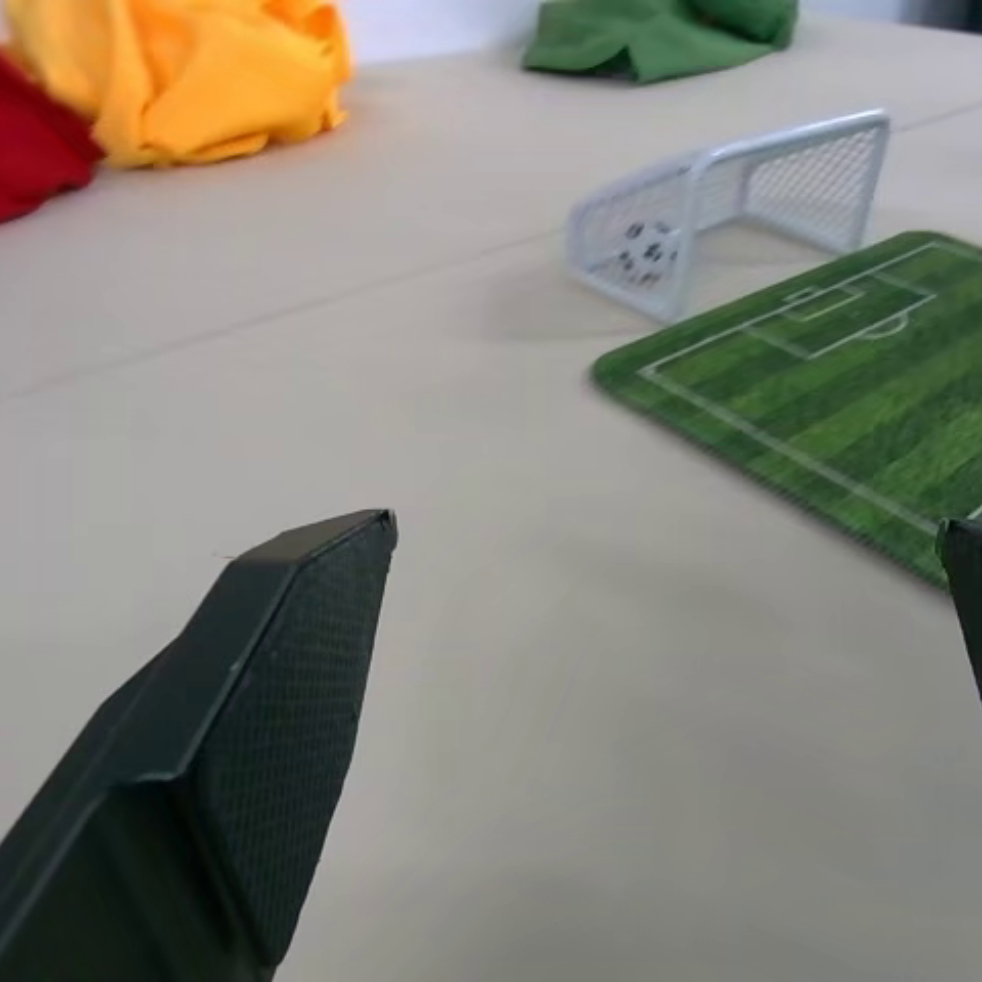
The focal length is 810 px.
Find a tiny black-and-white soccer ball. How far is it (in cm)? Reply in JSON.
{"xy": [649, 250], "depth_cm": 28.6}
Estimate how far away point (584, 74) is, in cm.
65.4
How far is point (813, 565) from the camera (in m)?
0.19
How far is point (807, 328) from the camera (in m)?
0.28
